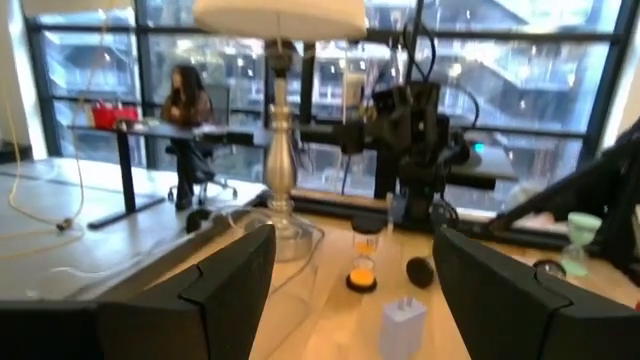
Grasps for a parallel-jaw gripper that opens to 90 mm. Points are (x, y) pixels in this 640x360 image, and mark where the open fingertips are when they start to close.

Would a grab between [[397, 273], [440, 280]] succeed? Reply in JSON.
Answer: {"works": true}

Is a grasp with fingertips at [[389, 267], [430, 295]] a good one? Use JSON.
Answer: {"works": false, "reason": "misses"}

